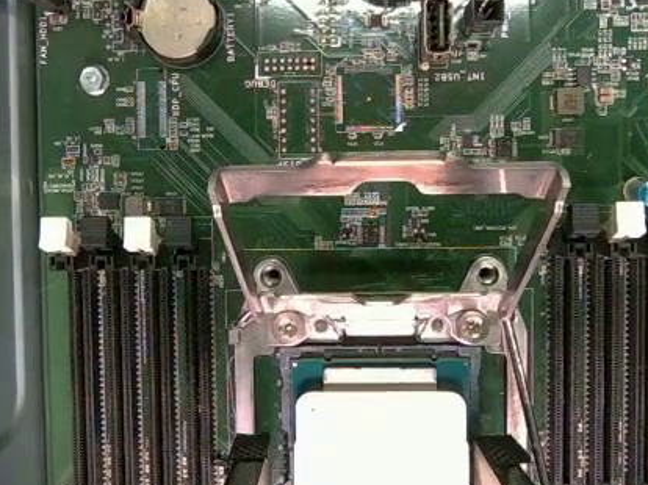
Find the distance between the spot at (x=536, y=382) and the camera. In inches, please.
roughly 6.3 inches
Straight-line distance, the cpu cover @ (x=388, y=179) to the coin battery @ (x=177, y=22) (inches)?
roughly 2.6 inches
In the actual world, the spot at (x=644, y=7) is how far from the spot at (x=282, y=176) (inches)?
roughly 4.0 inches
